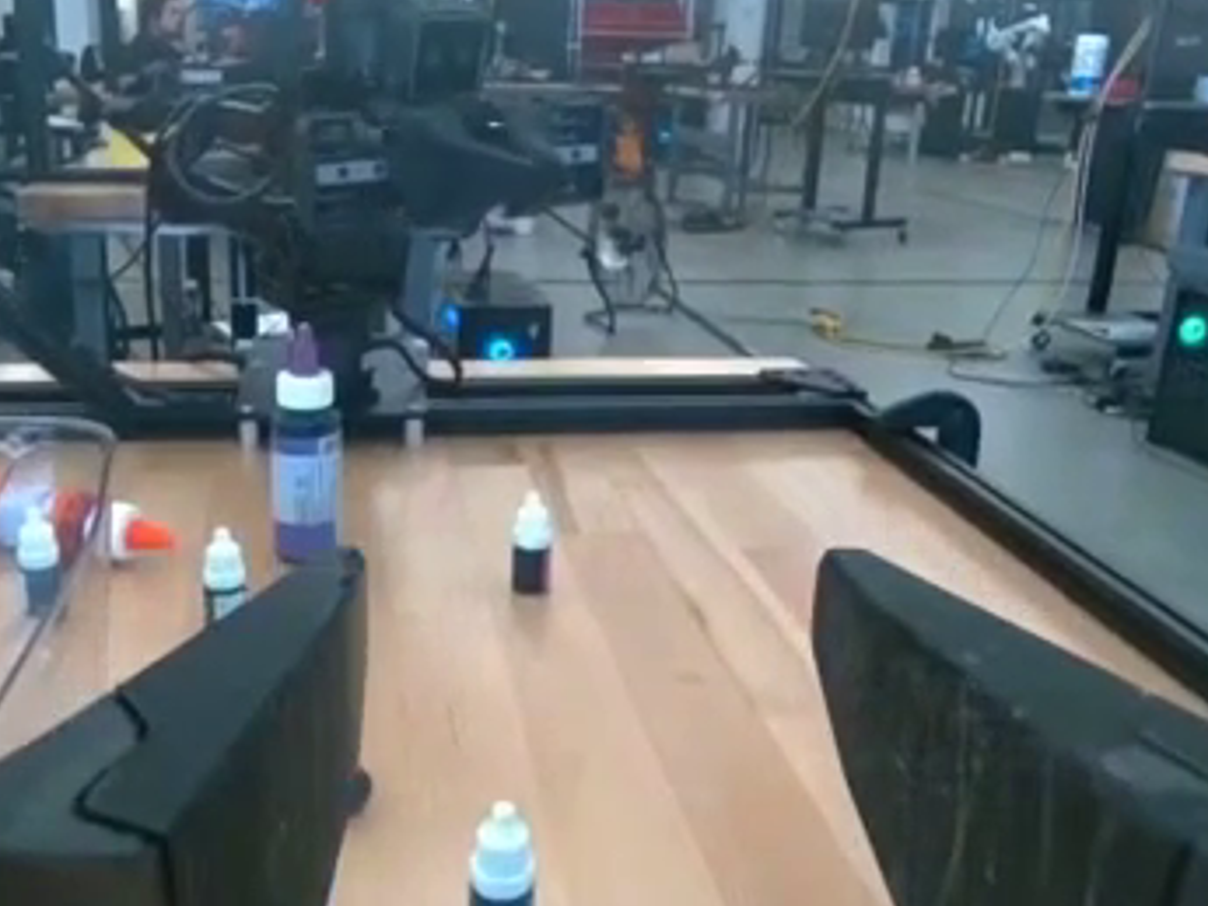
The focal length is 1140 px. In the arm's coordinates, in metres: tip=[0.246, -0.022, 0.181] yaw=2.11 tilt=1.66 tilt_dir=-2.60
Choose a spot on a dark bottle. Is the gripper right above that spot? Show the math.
Dark bottle: pixel (498, 879)
Spot straight below the gripper: below the image
Offset right in the image ≈ -0.008 m
Offset up in the image ≈ 0.173 m
Image right, in the arm's axes = (cos(yaw), sin(yaw)) = (cos(2.11), sin(2.11)) = (-0.513, 0.858)
Image up, in the arm's axes = (-sin(yaw), cos(yaw)) = (-0.858, -0.513)
Move = offset right × image right + offset up × image up = -0.008 × (-0.513, 0.858) + 0.173 × (-0.858, -0.513) = (-0.144, -0.096) m
Goal = tip + move = (0.246, -0.022) + (-0.144, -0.096) = (0.102, -0.118) m
Distance to move = √((-0.144)² + (-0.096)²) = 0.173 m
Lined up (within 0.02 m)? 0.173 ≥ 0.02, so no
